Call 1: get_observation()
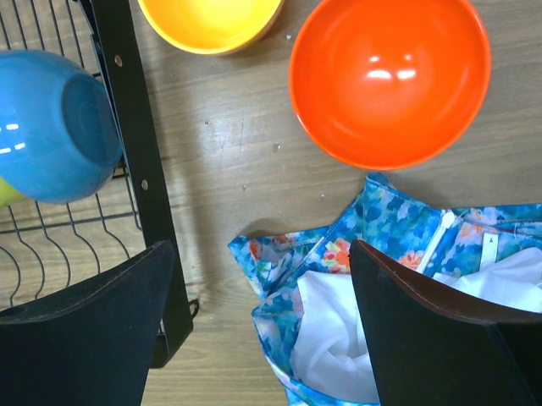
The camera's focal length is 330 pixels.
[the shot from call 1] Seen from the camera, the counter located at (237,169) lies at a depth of 303 millimetres.
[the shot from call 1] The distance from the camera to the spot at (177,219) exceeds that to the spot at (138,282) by 215 millimetres.
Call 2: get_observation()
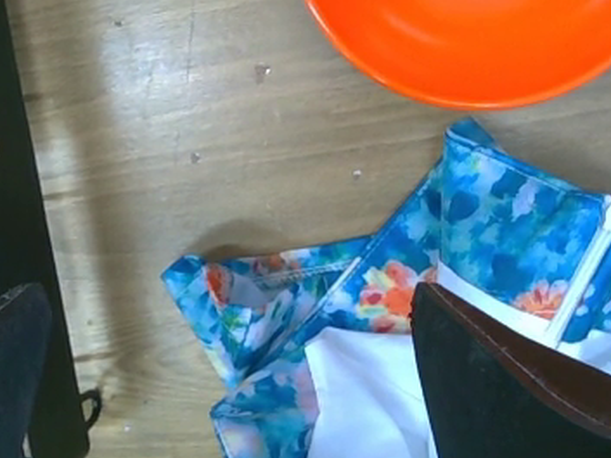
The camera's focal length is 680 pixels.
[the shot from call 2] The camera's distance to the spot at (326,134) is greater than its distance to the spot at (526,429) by 200 millimetres.
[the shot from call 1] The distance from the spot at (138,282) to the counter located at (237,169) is 202 millimetres.
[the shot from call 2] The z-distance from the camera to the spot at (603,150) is 277 millimetres.
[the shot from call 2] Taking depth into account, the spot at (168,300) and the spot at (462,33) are 174 millimetres apart.
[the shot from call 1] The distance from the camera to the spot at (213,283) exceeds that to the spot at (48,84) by 114 millimetres.
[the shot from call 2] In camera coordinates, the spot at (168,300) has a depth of 315 millimetres.
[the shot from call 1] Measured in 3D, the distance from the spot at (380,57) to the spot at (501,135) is 117 millimetres.
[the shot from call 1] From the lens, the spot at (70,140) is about 223 millimetres away.
